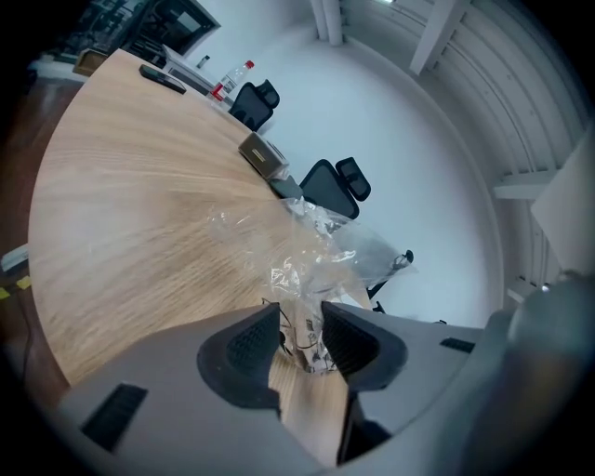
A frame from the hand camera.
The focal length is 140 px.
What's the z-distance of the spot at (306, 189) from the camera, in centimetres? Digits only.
97.6
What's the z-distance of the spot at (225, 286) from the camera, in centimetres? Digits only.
10.8
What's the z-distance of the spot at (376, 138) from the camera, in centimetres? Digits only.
122.0
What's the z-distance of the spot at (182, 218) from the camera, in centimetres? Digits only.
10.6
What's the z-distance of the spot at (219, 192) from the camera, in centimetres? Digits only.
17.5
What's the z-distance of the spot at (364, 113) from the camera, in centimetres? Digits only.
118.3
